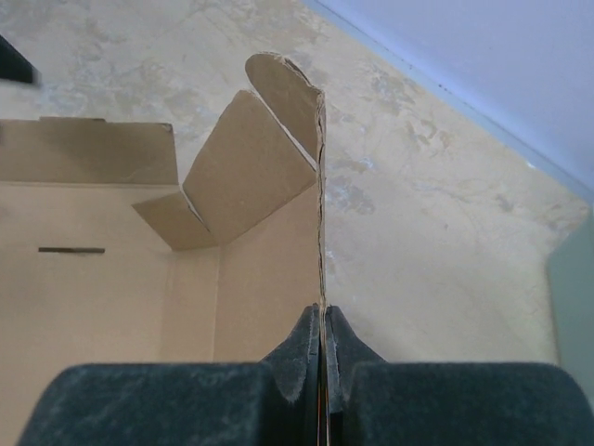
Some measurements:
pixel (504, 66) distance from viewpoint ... 45 centimetres
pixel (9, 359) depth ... 32 centimetres
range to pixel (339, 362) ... 9 centimetres
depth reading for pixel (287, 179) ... 21 centimetres
